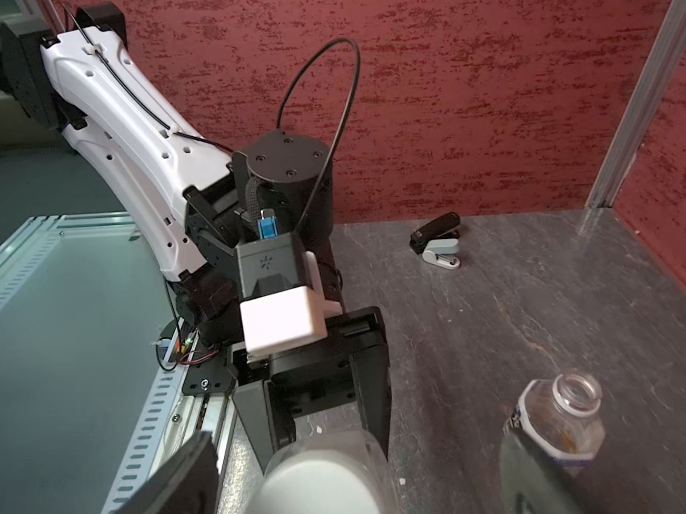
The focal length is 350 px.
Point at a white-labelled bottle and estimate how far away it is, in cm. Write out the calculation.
Location: (560, 421)
Edges: (515, 422), (599, 415)
Apparent size = √((599 - 515)² + (422 - 415)²) = 84 px
True size ≈ 6.2 cm
Depth = focal length · true size / apparent size = 350 · 6.2 / 84 = 25.8 cm
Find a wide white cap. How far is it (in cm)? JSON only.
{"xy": [314, 510], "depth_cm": 8.8}
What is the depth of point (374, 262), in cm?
67.1
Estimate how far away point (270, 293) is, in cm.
15.1
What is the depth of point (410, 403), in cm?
47.5
